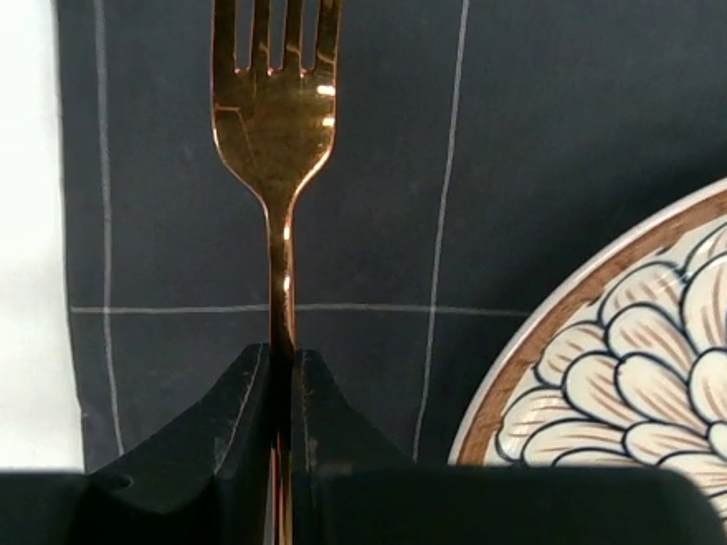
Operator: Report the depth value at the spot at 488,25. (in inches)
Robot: 6.7 in
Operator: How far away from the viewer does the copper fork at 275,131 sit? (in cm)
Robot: 12.3 cm
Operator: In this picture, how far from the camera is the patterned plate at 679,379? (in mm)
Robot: 189 mm
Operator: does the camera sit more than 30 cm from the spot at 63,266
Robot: no
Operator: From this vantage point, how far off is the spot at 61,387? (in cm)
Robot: 20.1 cm
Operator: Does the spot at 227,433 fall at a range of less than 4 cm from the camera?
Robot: no
